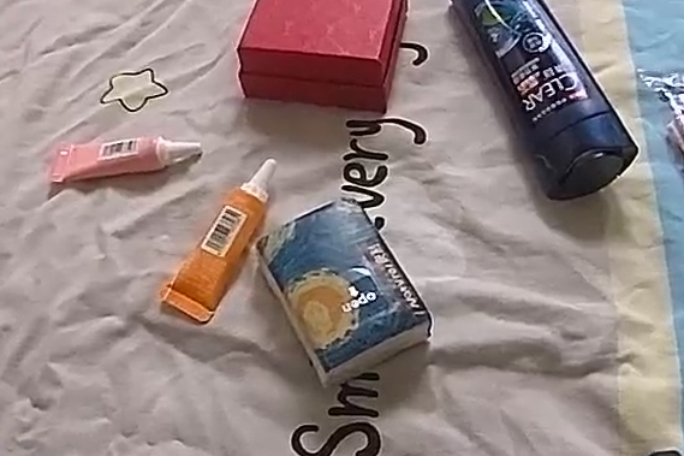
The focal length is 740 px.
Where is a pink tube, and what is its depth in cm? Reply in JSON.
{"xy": [131, 157], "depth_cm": 33.4}
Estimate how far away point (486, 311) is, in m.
0.289
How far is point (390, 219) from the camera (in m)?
0.316
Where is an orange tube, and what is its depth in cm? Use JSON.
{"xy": [204, 276], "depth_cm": 30.5}
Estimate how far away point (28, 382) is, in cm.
29.9
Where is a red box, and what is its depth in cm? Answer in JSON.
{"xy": [325, 25], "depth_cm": 32.9}
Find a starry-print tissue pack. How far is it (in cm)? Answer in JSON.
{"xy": [332, 270], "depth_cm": 28.1}
